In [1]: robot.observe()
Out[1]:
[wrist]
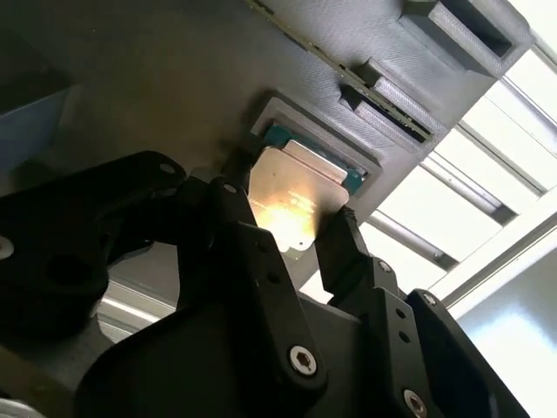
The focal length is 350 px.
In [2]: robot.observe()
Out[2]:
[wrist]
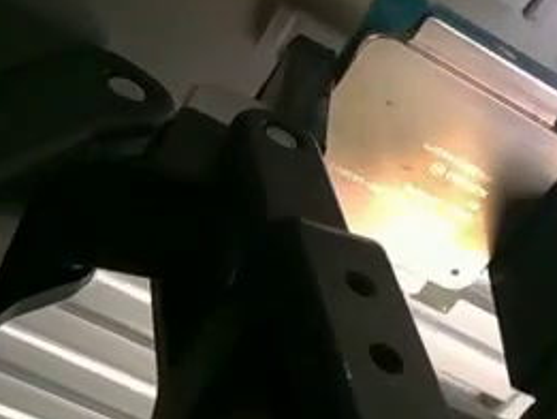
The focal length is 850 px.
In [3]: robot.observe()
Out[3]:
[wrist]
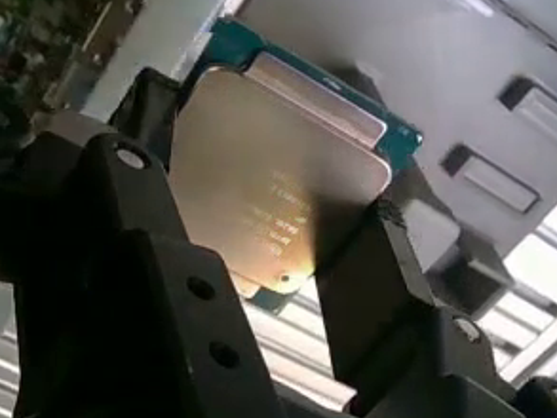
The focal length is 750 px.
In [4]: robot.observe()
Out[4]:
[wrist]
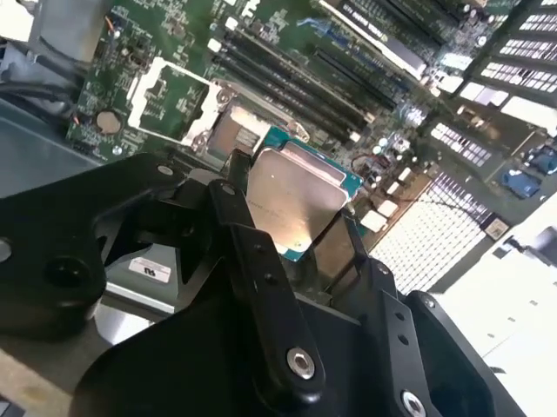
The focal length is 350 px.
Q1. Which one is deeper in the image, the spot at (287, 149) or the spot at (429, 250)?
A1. the spot at (429, 250)

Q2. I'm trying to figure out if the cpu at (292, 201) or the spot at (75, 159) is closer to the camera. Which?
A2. the cpu at (292, 201)

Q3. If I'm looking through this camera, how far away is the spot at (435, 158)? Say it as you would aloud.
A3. thirty-two centimetres

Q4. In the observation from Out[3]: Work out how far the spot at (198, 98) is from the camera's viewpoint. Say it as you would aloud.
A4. thirteen centimetres

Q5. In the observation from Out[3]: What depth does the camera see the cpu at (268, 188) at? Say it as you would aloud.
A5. fourteen centimetres

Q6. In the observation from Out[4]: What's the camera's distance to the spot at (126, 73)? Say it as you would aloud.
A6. twenty-nine centimetres

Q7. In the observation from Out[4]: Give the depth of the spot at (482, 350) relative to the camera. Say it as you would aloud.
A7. fifty-five centimetres

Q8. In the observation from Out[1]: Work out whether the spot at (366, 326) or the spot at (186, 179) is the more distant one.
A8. the spot at (186, 179)

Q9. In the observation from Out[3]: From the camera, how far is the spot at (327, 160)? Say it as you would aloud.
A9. fourteen centimetres

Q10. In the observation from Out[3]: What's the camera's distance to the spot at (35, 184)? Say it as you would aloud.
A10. ten centimetres

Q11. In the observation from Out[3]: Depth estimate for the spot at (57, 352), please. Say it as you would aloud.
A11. nine centimetres

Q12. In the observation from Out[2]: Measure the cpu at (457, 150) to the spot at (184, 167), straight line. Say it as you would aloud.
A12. five centimetres

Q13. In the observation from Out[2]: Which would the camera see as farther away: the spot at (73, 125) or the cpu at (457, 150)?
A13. the cpu at (457, 150)

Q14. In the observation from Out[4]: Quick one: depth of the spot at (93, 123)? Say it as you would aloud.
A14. thirty-one centimetres

